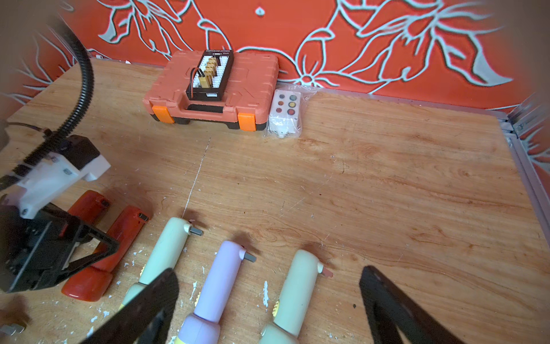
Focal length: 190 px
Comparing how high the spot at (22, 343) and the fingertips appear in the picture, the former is lower.
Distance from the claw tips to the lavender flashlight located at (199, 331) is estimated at 0.191 m.
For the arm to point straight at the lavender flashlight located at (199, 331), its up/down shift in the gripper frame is 0.165 m down.
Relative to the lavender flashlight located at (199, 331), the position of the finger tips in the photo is higher.
